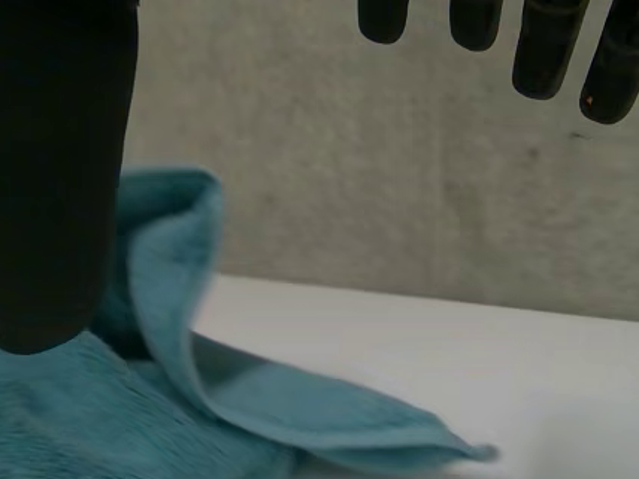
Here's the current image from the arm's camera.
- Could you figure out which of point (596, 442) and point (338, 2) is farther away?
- point (338, 2)
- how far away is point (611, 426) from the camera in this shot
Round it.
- ~14 in
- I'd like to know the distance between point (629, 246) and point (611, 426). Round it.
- ~8 in
